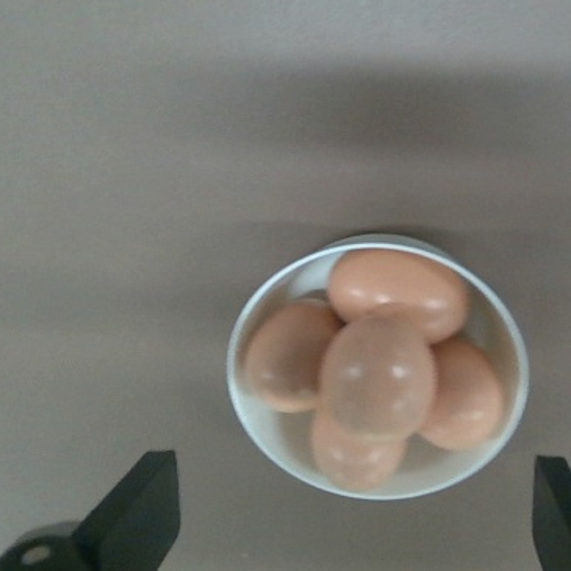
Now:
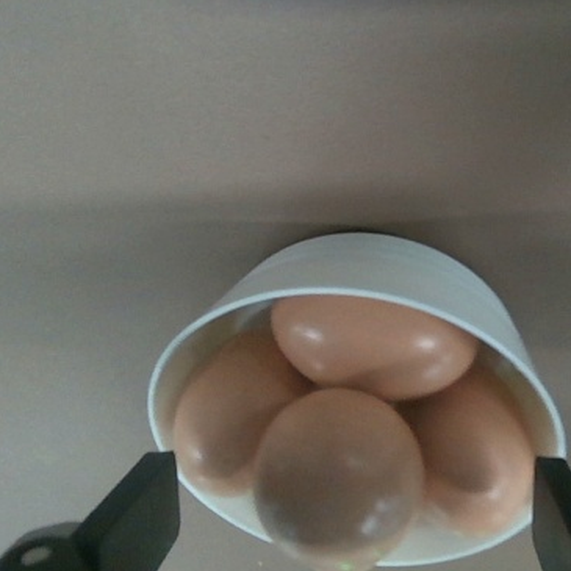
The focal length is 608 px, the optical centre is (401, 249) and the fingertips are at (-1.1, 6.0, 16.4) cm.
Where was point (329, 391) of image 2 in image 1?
[372, 319]
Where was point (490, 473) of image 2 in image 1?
[475, 400]
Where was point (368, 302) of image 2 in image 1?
[405, 256]
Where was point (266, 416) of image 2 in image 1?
[322, 343]
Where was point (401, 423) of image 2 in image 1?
[422, 345]
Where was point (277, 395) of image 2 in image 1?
[326, 332]
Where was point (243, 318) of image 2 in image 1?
[296, 292]
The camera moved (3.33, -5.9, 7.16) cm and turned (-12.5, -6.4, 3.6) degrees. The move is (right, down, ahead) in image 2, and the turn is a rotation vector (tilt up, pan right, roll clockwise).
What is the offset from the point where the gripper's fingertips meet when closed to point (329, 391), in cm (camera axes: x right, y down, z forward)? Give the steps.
Same point in image 1: (372, 319)
Lens distortion: small
Without the rotation = (372, 319) rotated by (12.5, 6.4, -3.6) degrees = (440, 185)
Parallax in y = 185 − 391 = -206 px
Pixels from centre = 185 − 249 = -64 px
Depth = (focal length × move down − pixels from centre × move ahead) ÷ parallax = (608 × (-5.9) − (-64) × 7.16) ÷ (-206) = (-3587.2 − (-458.24)) ÷ (-206) = -3128.96 ÷ (-206) = 15.2 cm
Right of the camera = (x − centre x) × depth ÷ focal length = (329 − 401) × 15.2 ÷ 608 = -1.8 cm
Down from the camera = (y − centre y) × depth ÷ focal length = (391 − 249) × 15.2 ÷ 608 = 3.6 cm
From the fingertips = (right, down, depth) − fingertips = (-1.8, 3.6, 15.2) − (-1.1, 6.0, 16.4) = (-0.7, -2.4, -1.2) cm
Would closing now pinch that exact spot? no
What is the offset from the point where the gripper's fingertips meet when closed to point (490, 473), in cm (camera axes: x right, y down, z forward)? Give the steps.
Same point in image 1: (475, 400)
Lens distortion: small
Without the rotation = (475, 400) rotated by (12.5, 6.4, -3.6) degrees = (547, 259)
Parallax in y = 259 − 473 = -214 px
Pixels from centre = 259 − 249 = 10 px
Depth = (focal length × move down − pixels from centre × move ahead) ÷ parallax = (608 × (-5.9) − 10 × 7.16) ÷ (-214) = (-3587.2 − 71.6) ÷ (-214) = -3658.8 ÷ (-214) = 17.1 cm
Right of the camera = (x − centre x) × depth ÷ focal length = (490 − 401) × 17.1 ÷ 608 = 2.5 cm
Down from the camera = (y − centre y) × depth ÷ focal length = (473 − 249) × 17.1 ÷ 608 = 6.3 cm
From the fingertips = (right, down, depth) − fingertips = (2.5, 6.3, 17.1) − (-1.1, 6.0, 16.4) = (3.6, 0.3, 0.7) cm
Would closing now pinch that exact spot? maybe
